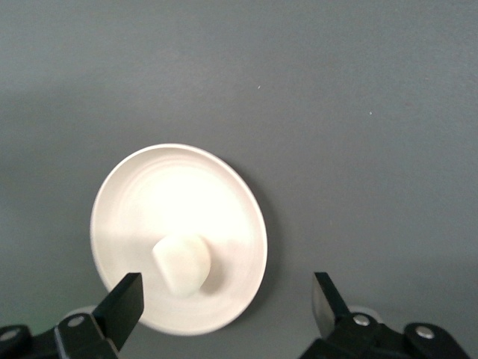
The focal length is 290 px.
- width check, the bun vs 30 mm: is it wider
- Yep.
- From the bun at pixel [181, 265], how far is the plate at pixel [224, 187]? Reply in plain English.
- That's roughly 90 mm.
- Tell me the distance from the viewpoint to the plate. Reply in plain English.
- 296 mm or so.
